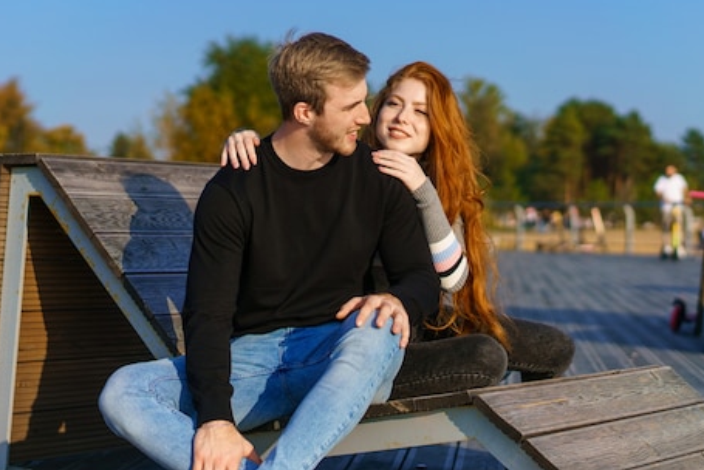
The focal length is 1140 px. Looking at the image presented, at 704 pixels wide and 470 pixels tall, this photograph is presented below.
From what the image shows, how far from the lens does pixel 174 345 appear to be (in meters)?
3.48

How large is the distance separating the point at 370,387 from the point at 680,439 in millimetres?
1014

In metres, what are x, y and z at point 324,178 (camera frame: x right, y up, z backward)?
(-0.08, 0.16, -3.26)

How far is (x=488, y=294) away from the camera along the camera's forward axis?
3756mm

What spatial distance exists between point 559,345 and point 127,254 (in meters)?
1.46

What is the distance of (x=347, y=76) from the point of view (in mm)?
3139

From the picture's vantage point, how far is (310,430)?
9.42 feet

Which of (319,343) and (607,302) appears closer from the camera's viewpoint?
(319,343)

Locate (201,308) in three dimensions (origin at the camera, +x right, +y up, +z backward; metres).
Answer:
(-0.40, -0.20, -3.04)

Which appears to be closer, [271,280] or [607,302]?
[271,280]

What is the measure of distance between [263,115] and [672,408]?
6468 centimetres

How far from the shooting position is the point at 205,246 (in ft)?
10.2

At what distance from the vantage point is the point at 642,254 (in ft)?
89.2

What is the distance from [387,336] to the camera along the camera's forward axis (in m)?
3.06

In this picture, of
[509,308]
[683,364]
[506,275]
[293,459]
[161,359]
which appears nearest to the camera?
[293,459]

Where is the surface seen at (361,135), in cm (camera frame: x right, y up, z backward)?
(3, 35, -405)

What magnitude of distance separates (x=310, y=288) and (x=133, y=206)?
3.47 feet

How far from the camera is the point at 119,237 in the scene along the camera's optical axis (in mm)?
3797

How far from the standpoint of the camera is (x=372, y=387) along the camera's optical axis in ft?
9.92

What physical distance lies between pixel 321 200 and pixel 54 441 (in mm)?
1609

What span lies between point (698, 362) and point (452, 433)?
14.4 feet

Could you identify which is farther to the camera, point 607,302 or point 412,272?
point 607,302

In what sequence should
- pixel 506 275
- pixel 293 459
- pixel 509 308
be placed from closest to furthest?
1. pixel 293 459
2. pixel 509 308
3. pixel 506 275
